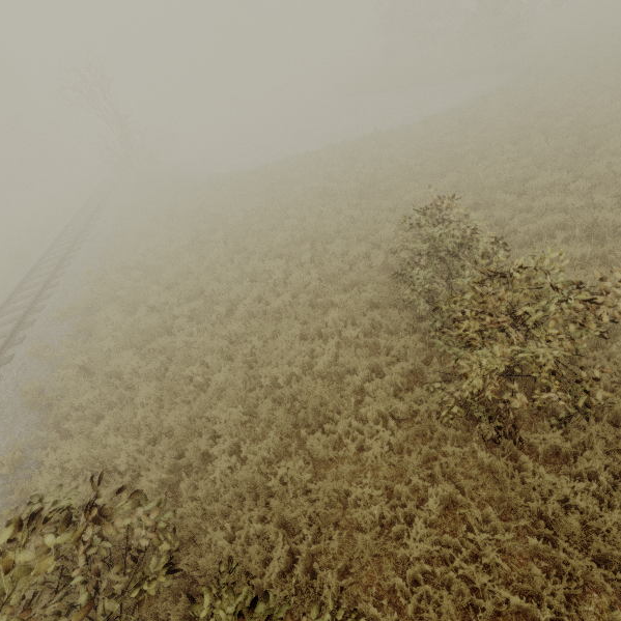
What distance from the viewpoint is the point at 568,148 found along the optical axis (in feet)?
38.5

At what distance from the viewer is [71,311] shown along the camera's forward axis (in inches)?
465

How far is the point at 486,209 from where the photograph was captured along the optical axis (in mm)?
10078

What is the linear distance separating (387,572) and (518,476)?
224 centimetres

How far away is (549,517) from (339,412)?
3442mm

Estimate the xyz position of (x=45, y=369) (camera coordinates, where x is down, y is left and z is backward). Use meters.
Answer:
(1.71, 7.65, -9.61)

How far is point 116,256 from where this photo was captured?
50.1 feet

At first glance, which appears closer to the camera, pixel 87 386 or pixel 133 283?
pixel 87 386

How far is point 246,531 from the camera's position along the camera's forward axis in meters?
5.10

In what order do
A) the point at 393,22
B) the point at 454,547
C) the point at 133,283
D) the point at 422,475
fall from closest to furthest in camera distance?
the point at 454,547 < the point at 422,475 < the point at 133,283 < the point at 393,22

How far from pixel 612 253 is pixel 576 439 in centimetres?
519

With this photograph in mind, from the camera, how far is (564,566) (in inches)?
145

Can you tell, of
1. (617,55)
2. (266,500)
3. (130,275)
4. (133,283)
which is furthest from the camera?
(617,55)

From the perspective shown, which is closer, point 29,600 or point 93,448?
point 29,600

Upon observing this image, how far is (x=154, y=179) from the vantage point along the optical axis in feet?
91.3

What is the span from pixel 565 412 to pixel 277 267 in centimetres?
793

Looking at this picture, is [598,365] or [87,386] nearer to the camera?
[598,365]

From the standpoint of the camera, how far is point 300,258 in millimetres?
11193
